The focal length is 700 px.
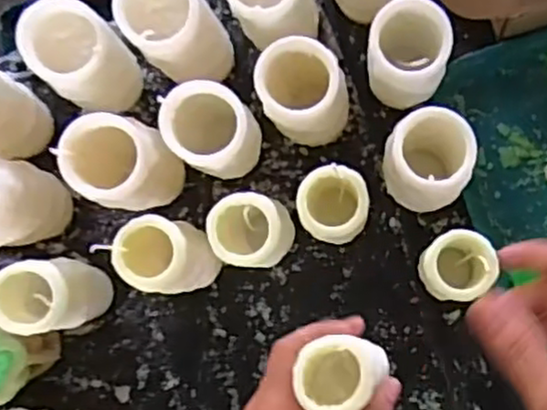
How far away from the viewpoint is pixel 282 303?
0.606 meters

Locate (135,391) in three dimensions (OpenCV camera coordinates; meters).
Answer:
(-0.110, 0.157, 0.610)

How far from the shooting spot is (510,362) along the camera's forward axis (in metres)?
0.336

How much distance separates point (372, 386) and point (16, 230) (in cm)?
29.3

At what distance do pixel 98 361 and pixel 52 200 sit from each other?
5.38 inches

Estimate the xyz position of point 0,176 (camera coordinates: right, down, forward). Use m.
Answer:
(-0.182, -0.016, 0.541)

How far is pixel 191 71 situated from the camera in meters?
0.570

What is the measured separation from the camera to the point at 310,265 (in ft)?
1.985

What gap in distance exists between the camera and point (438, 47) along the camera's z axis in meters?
0.503

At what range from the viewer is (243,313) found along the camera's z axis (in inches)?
23.98

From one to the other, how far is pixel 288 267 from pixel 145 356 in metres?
0.139

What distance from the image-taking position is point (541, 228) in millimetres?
565

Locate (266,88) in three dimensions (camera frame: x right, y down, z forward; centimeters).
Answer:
(-0.1, -8.1, 51.7)

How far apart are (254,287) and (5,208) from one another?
19.3 cm

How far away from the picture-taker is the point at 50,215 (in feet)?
2.002

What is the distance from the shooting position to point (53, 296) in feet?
1.725
